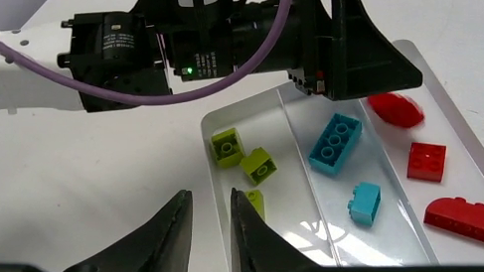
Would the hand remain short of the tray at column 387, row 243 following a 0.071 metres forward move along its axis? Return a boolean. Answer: True
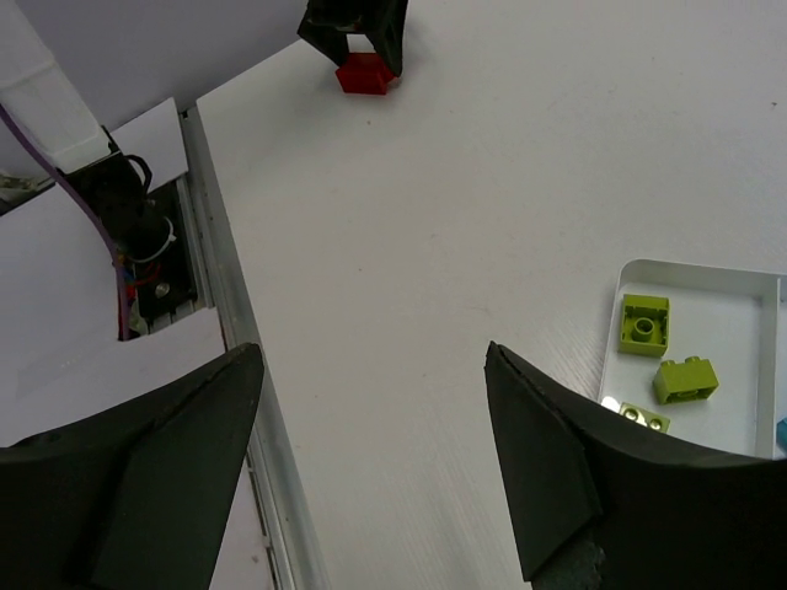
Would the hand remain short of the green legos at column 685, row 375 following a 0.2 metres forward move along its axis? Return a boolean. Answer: False
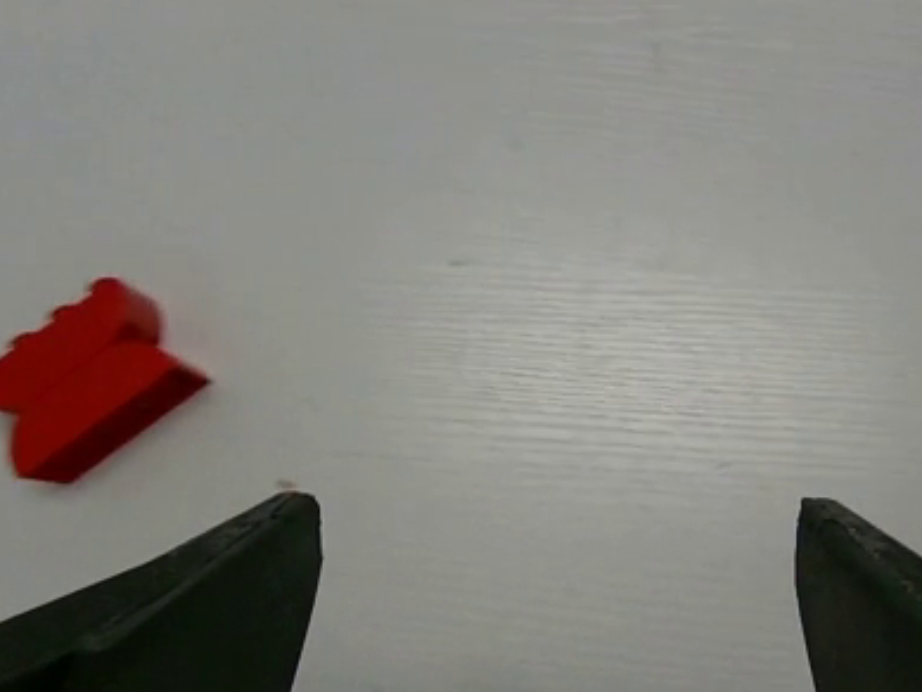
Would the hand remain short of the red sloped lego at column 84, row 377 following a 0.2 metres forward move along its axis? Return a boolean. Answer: False
